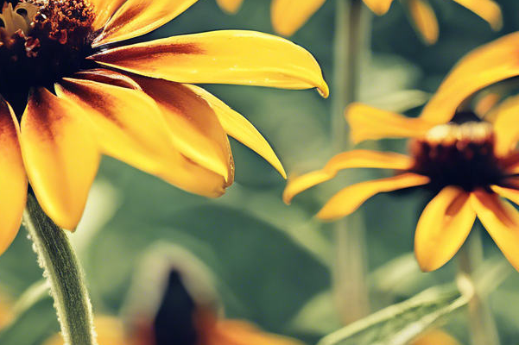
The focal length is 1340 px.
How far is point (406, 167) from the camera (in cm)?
26.9
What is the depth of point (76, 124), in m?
0.201
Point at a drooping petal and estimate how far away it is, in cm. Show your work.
Pixel: (219, 60)
Edge pixels: (91, 55), (319, 65)
Apparent span = √((319 - 91)² + (65 - 55)²) = 228 px
Physical span ≈ 3.7 cm
Distance from the camera = focal length × physical span / apparent span = 1340 × 3.7 / 228 = 21.7 cm
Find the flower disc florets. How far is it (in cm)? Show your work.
Pixel: (458, 155)
Edge pixels: (410, 153), (496, 157)
Apparent span = √((496 - 410)² + (157 - 153)²) = 86 px
Physical span ≈ 1.7 cm
Distance from the camera = focal length × physical span / apparent span = 1340 × 1.7 / 86 = 26.5 cm
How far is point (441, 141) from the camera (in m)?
0.264
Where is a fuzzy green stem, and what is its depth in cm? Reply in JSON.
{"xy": [340, 140], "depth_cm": 31.5}
